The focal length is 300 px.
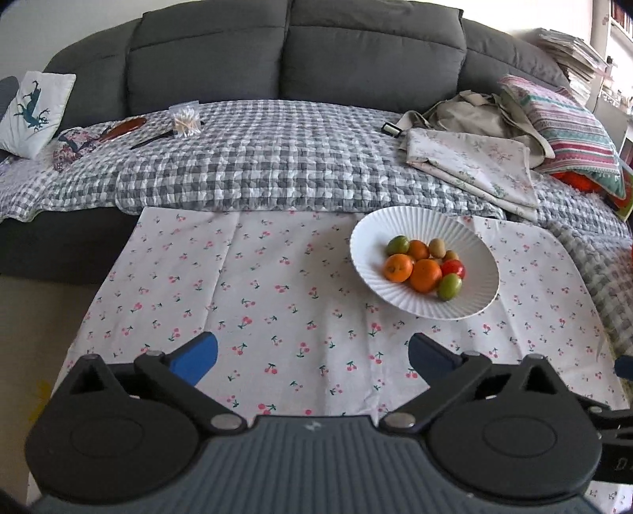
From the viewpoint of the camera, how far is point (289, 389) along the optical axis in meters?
0.280

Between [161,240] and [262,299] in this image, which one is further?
[161,240]

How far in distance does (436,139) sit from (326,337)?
1.774ft

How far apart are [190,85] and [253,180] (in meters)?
0.625

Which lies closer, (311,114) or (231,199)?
(231,199)

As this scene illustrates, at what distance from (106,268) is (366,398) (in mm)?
637

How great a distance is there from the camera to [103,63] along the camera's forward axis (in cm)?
69.8

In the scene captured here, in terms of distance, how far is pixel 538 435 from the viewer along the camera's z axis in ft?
0.143

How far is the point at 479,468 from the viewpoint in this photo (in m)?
0.041

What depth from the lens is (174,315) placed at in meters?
0.334

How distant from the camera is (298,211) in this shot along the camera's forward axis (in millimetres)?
473

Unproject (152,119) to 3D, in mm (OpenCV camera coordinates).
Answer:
(-509, -464, 751)

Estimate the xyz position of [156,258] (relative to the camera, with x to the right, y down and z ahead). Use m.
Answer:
(-0.237, -0.011, 0.400)

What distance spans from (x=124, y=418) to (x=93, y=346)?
13.39 inches

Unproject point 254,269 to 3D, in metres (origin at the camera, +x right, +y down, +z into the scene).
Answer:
(-0.079, 0.006, 0.391)

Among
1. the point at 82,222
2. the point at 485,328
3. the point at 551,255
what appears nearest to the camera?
the point at 485,328

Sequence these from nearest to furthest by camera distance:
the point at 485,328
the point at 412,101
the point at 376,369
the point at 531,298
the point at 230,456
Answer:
the point at 230,456, the point at 376,369, the point at 485,328, the point at 531,298, the point at 412,101

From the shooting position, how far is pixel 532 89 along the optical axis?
0.537m

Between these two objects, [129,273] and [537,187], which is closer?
[129,273]

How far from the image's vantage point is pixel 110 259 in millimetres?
548

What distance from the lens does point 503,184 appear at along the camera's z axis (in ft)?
1.658

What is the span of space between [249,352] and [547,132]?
2.650ft

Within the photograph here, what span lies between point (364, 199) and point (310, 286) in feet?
0.618
